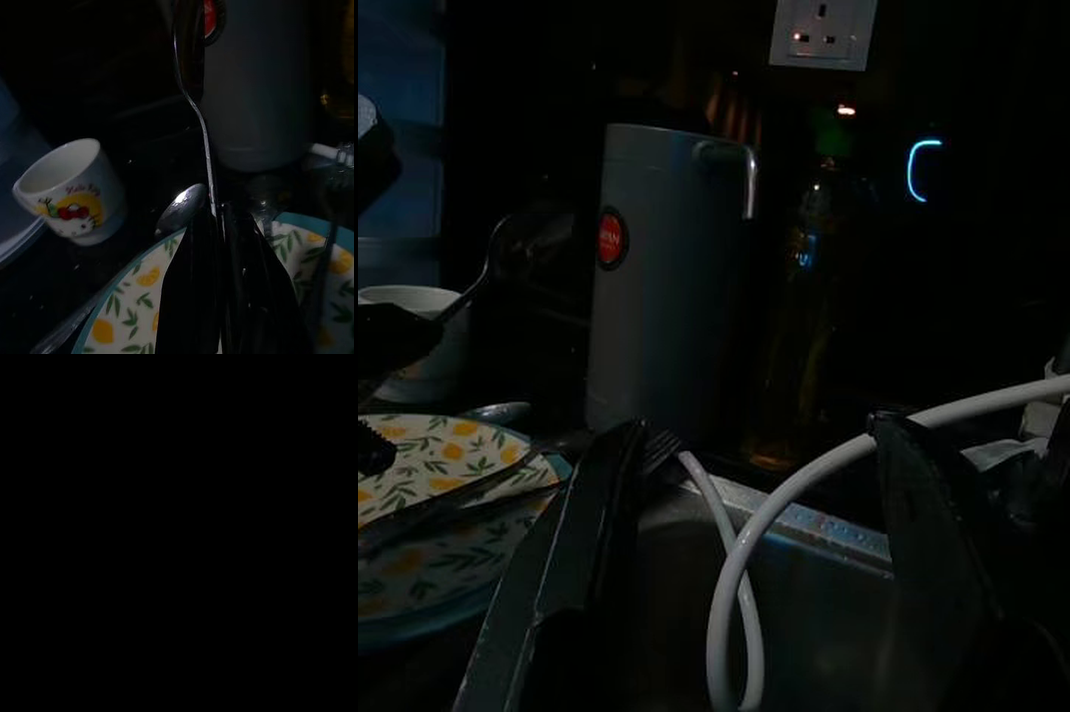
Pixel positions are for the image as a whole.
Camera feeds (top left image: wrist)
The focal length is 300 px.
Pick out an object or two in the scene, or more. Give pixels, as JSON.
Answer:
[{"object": "spoon", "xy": [196, 111]}]

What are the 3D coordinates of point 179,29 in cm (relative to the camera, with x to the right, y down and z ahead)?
(0.1, -5.4, 10.8)

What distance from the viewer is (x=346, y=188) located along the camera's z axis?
0.931 feet

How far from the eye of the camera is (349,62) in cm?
28.4

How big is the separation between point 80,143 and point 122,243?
11.3 cm

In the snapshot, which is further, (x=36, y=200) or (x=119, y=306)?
(x=36, y=200)

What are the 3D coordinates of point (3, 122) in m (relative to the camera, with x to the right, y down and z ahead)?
(-0.191, -0.060, 0.338)

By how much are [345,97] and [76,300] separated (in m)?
0.333

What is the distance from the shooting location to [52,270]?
0.310 meters

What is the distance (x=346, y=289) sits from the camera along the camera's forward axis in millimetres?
165

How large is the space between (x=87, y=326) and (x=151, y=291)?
48mm

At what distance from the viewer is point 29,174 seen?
0.304m

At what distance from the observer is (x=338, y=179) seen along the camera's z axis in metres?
0.290

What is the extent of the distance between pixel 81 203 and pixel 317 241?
203 millimetres

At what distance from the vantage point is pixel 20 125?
0.348 metres

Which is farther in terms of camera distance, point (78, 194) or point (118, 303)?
point (78, 194)

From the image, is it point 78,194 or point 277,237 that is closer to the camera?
point 277,237

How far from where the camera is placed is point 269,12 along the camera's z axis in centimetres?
21.8
